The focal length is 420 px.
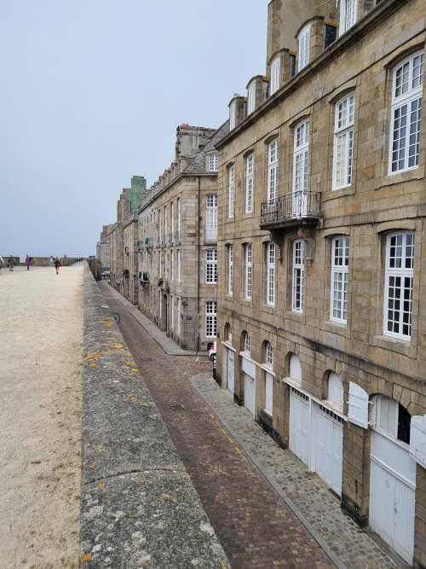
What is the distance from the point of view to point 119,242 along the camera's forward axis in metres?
73.5

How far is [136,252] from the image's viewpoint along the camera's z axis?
5541 centimetres

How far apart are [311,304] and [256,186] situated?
239 inches

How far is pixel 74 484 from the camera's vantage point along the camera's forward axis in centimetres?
590

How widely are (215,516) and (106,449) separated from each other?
210 inches

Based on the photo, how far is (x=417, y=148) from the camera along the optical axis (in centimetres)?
841

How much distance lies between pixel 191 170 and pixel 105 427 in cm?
2295

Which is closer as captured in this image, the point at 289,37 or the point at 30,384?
the point at 30,384

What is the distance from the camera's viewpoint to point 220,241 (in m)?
20.2

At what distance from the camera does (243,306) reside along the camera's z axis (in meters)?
17.5

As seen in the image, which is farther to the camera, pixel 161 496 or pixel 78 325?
pixel 78 325

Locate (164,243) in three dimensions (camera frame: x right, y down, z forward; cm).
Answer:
(-416, -347, 3553)

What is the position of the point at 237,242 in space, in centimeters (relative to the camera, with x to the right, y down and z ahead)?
(105, -180, 1805)

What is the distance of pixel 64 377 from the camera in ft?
35.0

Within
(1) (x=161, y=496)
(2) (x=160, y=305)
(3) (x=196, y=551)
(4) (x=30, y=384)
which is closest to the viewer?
(3) (x=196, y=551)

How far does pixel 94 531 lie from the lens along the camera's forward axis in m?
4.22

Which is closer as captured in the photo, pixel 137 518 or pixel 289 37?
pixel 137 518

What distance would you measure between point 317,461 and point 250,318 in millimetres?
6103

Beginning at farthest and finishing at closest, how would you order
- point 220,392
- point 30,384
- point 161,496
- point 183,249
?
1. point 183,249
2. point 220,392
3. point 30,384
4. point 161,496

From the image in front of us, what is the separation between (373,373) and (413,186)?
4.07 meters

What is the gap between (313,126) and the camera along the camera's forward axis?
11.9 metres

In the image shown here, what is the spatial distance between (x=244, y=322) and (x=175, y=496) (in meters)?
12.6

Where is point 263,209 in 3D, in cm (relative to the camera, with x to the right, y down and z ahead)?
(180, -267, 1490)
